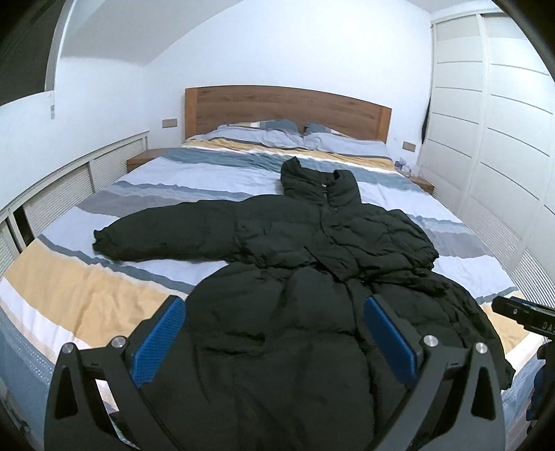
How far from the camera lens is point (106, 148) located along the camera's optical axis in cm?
120.1

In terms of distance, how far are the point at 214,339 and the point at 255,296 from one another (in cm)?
8.4

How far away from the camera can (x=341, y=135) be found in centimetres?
149.2

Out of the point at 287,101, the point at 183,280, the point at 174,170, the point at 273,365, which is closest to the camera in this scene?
the point at 273,365

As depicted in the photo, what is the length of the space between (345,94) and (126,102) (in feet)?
6.25

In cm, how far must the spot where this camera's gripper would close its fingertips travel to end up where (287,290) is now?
18.4

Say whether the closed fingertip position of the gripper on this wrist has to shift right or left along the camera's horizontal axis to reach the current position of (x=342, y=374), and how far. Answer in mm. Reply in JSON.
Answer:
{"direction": "right", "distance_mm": 73}

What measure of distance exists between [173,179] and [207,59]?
1.42 m

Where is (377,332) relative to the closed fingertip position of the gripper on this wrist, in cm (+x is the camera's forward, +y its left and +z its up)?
(-4.3, -5.0, -1.3)

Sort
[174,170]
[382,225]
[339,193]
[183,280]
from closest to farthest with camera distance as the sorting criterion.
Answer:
[183,280], [382,225], [339,193], [174,170]

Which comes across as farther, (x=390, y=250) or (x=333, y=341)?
(x=390, y=250)

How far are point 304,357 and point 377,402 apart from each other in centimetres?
10.6

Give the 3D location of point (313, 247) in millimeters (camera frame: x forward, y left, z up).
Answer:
(416, -75, -27)

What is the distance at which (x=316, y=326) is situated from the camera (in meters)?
0.25

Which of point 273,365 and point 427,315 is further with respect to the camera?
point 427,315

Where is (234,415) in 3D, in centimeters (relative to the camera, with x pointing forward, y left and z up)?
(14.6, 3.8, -17.4)

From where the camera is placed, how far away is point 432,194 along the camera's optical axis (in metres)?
1.58

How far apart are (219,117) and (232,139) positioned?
1.352ft

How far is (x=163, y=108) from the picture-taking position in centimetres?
158.8

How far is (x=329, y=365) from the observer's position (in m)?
0.20

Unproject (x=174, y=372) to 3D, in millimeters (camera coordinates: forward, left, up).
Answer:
(170, 104, -144)

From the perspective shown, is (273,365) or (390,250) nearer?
(273,365)

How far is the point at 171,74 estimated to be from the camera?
4.561 feet

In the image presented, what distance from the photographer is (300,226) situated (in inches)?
20.06

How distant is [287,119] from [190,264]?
1.62m

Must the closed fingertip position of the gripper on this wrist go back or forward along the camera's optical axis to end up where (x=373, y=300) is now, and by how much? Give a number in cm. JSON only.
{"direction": "back", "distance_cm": 3.3}

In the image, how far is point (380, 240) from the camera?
1.397ft
